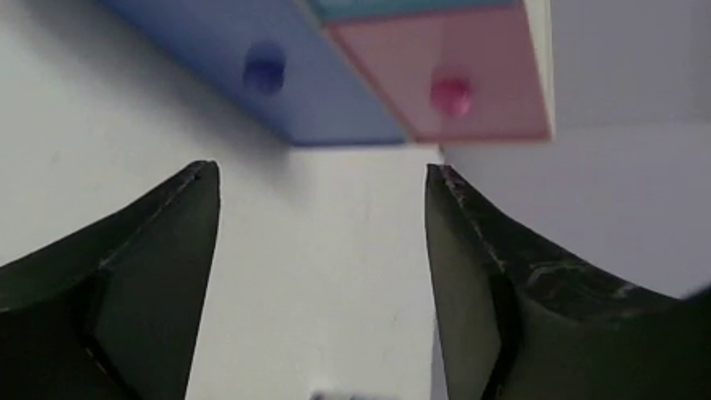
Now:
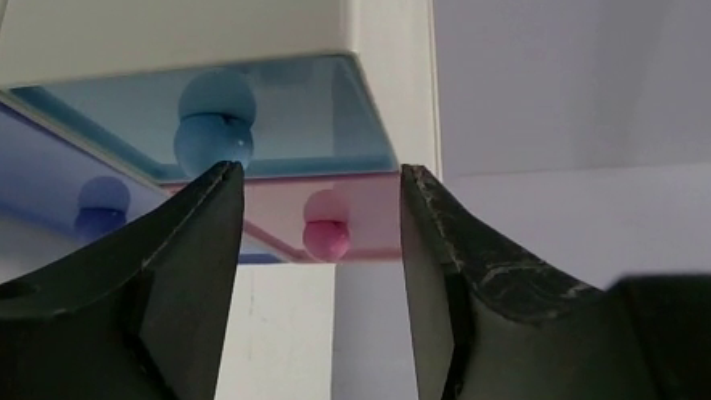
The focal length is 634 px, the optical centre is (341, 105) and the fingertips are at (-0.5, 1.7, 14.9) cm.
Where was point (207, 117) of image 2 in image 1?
out of view
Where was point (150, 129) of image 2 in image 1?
out of view
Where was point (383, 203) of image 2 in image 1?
[507, 56]
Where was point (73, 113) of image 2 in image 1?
out of view
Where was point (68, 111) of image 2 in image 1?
out of view
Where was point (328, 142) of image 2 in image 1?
out of view
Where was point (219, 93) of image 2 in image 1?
out of view
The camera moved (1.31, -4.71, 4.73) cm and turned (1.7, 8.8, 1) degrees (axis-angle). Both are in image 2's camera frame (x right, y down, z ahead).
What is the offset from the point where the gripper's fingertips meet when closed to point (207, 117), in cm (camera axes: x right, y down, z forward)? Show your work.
In image 1: out of view, so can't triangulate
Depth by eye ~ 15.2 cm
Right of the camera = (x - centre x) * depth / focal length = (207 - 341) * 15.2 / 634 = -3.2 cm
Down from the camera = (y - centre y) * depth / focal length = (117 - 105) * 15.2 / 634 = 0.3 cm
From the fingertips = (right, down, depth) - fingertips = (-3.2, 0.3, 15.2) - (-0.5, 1.7, 14.9) = (-2.7, -1.4, 0.3) cm
Between the fingers? maybe
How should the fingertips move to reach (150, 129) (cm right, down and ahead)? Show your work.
In image 1: out of view, so can't triangulate
Depth by eye ~ 16.1 cm
Right of the camera = (x - centre x) * depth / focal length = (150 - 341) * 16.1 / 634 = -4.9 cm
Down from the camera = (y - centre y) * depth / focal length = (129 - 105) * 16.1 / 634 = 0.6 cm
From the fingertips = (right, down, depth) - fingertips = (-4.9, 0.6, 16.1) - (-0.5, 1.7, 14.9) = (-4.4, -1.1, 1.2) cm
Between the fingers? no
